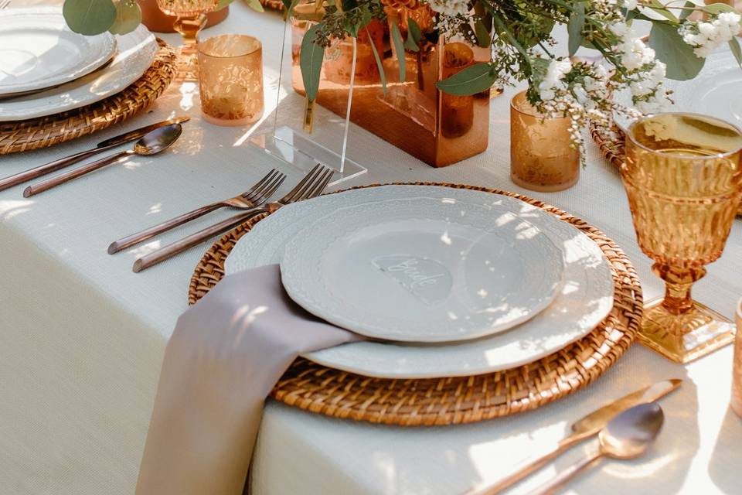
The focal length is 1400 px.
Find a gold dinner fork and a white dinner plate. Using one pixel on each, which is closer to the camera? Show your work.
Gold dinner fork: pixel (229, 224), depth ≈ 108.9 cm
White dinner plate: pixel (457, 356), depth ≈ 89.7 cm
Compare the depths: 89.7 < 108.9
Closer to the camera: white dinner plate
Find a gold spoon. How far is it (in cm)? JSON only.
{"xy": [139, 148], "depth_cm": 121.1}
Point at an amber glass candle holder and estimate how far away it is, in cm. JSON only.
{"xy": [541, 149], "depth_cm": 113.4}
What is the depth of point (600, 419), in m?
0.884
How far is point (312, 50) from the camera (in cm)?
108.2
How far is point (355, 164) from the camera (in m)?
1.205
